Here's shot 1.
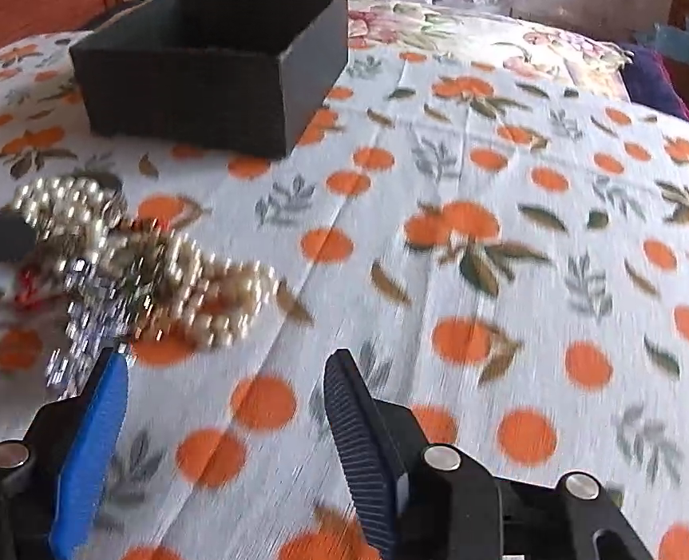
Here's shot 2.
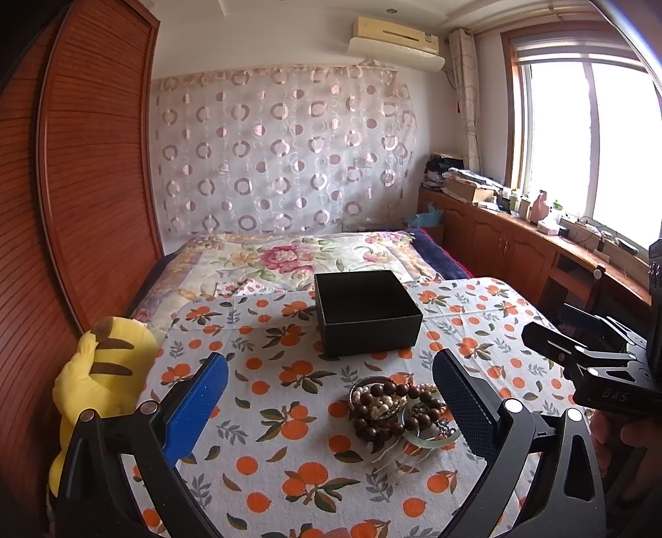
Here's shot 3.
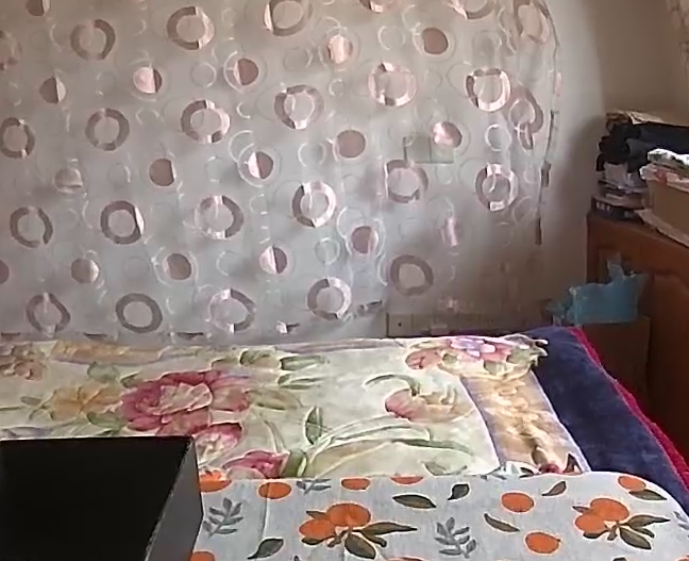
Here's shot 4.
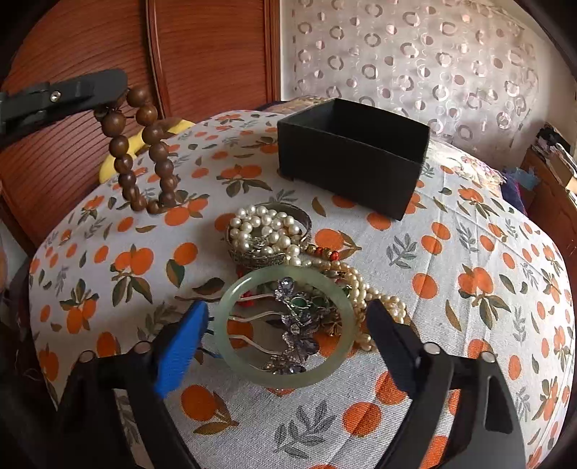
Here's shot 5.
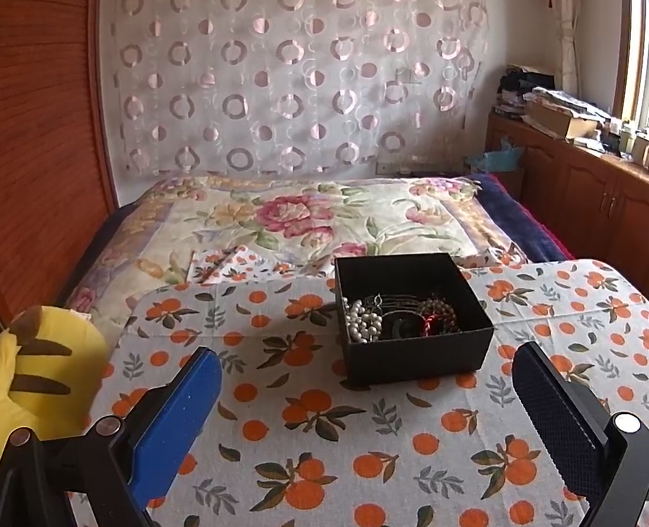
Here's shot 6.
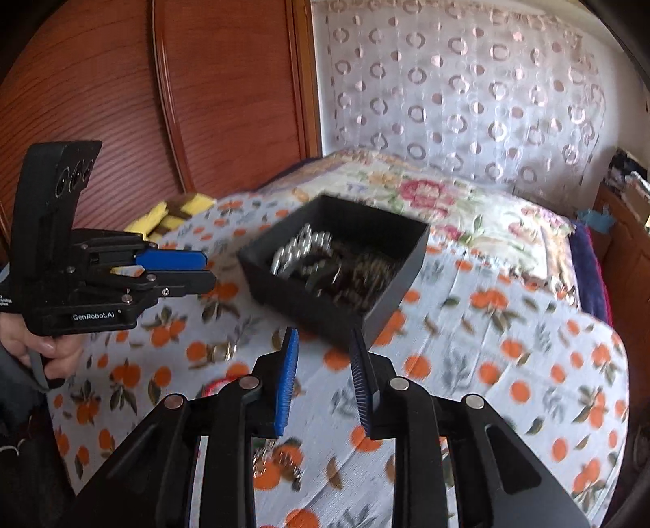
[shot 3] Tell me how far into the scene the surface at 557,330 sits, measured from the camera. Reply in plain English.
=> About 154.8 centimetres.
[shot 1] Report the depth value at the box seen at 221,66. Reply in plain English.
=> Approximately 20.3 centimetres.
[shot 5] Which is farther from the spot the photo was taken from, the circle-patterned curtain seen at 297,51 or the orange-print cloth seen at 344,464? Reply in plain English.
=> The circle-patterned curtain is the farther one.
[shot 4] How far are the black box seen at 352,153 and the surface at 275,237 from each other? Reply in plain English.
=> Around 8.7 centimetres, point to point.
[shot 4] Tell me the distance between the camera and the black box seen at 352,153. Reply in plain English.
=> Roughly 15.5 centimetres from the viewpoint.
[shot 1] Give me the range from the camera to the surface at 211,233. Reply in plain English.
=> Close to 20.2 centimetres.
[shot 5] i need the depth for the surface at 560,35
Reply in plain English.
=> That's 150.9 centimetres.
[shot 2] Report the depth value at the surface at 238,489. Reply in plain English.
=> I'd say 16.1 centimetres.
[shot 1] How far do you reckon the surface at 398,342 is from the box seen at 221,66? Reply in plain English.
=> About 14.2 centimetres, straight-line.
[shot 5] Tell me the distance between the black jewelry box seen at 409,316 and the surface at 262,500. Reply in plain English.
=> I'd say 21.5 centimetres.
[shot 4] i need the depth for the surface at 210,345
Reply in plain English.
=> Estimated at 11.3 centimetres.
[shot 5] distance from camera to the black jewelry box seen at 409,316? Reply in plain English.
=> Close to 34.3 centimetres.
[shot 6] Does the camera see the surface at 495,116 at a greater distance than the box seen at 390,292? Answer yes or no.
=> Yes.
